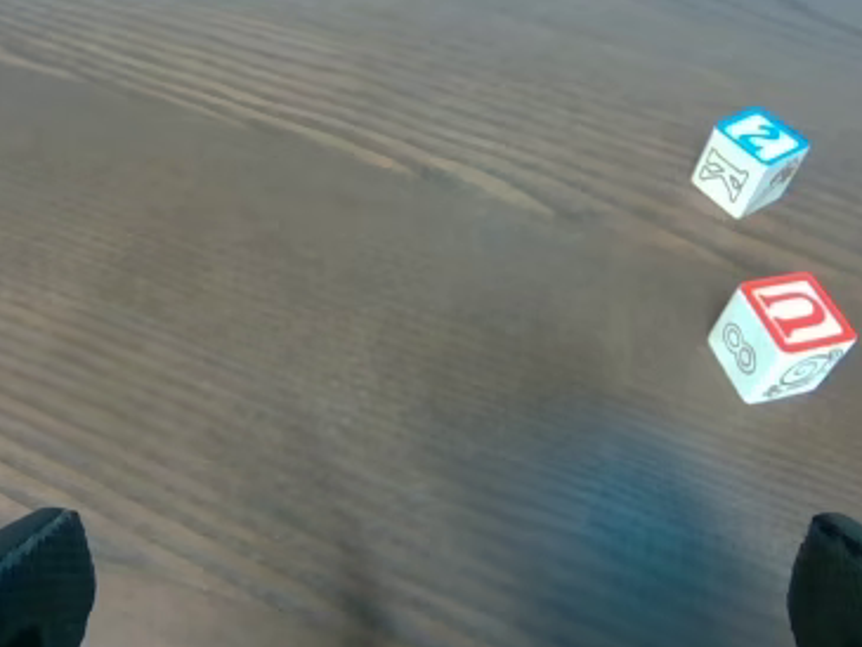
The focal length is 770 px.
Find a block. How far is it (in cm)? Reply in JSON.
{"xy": [785, 336], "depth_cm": 24.5}
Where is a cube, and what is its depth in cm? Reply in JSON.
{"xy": [756, 149], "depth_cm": 30.7}
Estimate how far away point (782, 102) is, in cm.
38.5
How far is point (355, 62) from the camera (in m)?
0.373
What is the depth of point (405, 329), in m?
0.270
